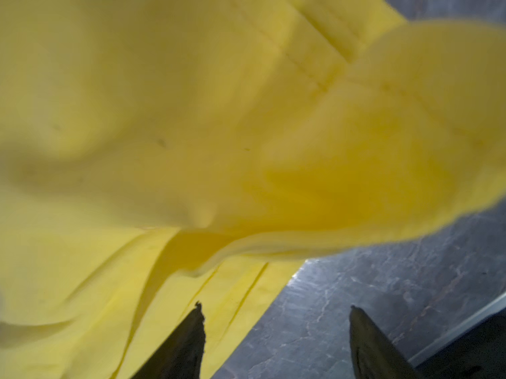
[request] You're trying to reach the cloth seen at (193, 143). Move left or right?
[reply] Left.
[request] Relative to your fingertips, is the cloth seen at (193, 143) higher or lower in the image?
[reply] Higher.
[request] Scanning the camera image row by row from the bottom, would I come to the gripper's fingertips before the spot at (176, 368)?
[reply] No.
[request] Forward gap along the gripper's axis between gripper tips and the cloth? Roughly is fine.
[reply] Approx. 5 centimetres.
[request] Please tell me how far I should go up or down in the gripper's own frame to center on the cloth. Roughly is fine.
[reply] Up by 6 centimetres.
